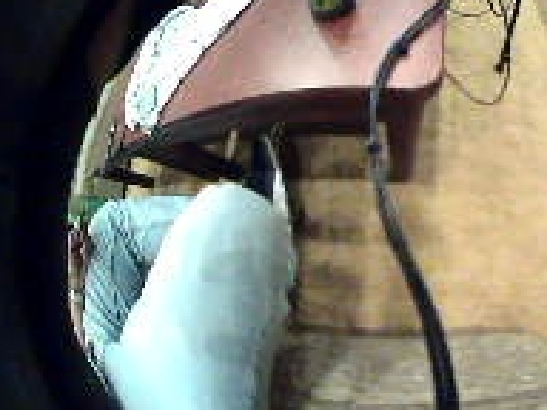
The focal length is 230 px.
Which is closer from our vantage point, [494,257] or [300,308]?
[494,257]

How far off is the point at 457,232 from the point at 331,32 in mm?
517

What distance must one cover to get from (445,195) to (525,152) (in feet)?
0.983

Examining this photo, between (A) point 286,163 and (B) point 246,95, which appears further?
(A) point 286,163

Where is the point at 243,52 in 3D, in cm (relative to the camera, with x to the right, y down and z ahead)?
(-6.4, -18.6, 27.5)

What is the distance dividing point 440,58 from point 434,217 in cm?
43.4

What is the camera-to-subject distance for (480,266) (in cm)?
38.6

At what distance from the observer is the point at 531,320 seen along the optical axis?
0.896 feet

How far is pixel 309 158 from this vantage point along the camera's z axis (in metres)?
0.700

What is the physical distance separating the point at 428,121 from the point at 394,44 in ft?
1.542

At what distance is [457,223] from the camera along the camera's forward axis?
0.437 metres

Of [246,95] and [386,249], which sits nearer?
[246,95]

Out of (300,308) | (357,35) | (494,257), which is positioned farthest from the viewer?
(300,308)

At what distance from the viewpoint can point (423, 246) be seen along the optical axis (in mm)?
472

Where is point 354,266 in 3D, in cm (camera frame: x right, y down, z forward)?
(20.2, 15.9, 56.9)

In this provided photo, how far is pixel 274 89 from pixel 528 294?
0.710 meters

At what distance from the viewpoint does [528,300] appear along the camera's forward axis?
291 mm

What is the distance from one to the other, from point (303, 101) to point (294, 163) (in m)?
0.470

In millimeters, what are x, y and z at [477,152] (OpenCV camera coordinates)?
(513, -158, 437)

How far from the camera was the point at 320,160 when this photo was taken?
0.681 m

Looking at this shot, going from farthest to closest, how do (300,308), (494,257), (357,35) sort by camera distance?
1. (300,308)
2. (494,257)
3. (357,35)

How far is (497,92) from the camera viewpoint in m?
0.410

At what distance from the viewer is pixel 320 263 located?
2.018ft
